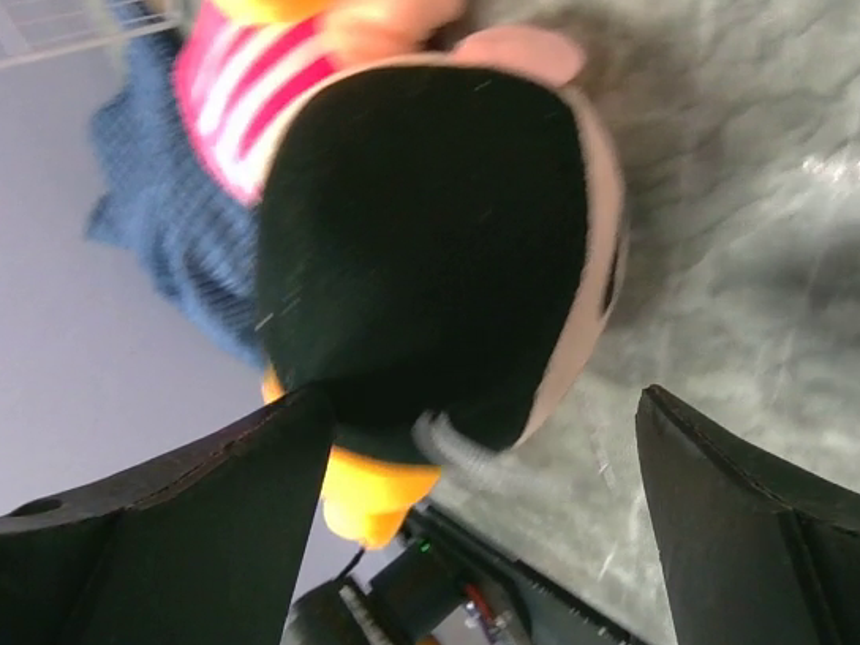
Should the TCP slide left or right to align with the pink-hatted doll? left
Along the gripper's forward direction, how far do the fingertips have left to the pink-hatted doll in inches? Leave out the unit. 3.0
